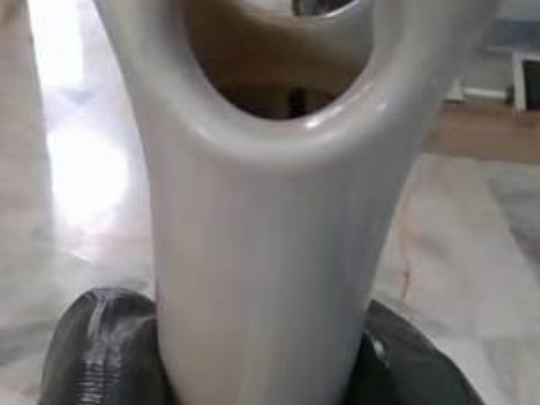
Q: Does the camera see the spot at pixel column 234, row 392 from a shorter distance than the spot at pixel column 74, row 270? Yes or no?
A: Yes.
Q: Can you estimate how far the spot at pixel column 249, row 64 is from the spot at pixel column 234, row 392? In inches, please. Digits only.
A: 1.2
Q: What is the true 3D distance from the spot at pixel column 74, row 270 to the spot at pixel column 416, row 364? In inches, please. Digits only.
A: 46.9
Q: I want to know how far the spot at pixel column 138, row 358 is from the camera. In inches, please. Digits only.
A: 3.0
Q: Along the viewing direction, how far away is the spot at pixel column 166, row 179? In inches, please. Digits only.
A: 2.5
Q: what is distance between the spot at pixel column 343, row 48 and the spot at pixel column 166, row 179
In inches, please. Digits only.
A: 0.7
